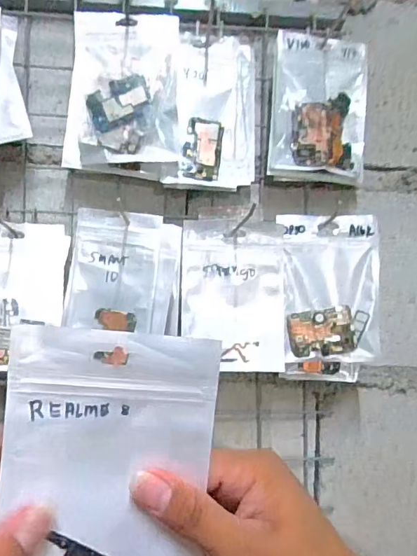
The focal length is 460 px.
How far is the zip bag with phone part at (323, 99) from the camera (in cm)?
50.7
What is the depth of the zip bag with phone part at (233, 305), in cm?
47.8
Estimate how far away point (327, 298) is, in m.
0.479
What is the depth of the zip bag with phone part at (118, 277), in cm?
44.6
